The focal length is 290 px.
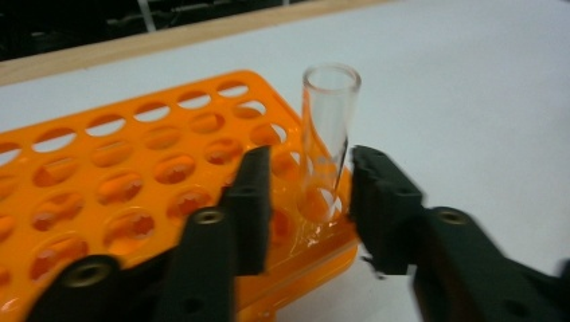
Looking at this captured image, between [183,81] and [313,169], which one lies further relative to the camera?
[183,81]

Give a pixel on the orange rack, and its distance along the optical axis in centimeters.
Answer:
(135,181), 12.3 centimeters

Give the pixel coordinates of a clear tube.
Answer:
[327,134]

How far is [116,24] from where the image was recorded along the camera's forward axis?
5.776 feet

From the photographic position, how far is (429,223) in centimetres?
6.7

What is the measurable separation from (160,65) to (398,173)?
0.260 metres

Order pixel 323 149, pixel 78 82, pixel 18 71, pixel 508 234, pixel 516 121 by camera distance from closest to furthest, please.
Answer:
pixel 323 149, pixel 508 234, pixel 516 121, pixel 78 82, pixel 18 71

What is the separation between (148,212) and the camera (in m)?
0.111

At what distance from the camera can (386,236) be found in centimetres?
7.4

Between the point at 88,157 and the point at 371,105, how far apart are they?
7.72 inches

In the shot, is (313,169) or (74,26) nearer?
(313,169)

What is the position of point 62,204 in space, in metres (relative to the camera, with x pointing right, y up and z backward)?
(-0.088, -0.017, -0.115)

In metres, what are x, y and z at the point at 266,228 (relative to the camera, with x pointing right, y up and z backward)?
(-0.005, -0.019, -0.080)

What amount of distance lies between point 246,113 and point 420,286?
115 millimetres

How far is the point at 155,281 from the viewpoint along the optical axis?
0.217ft

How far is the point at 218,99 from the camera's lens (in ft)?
0.521

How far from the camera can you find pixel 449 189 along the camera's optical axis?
17.9 centimetres

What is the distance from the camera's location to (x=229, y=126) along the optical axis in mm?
144

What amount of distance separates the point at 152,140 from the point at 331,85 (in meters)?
0.101
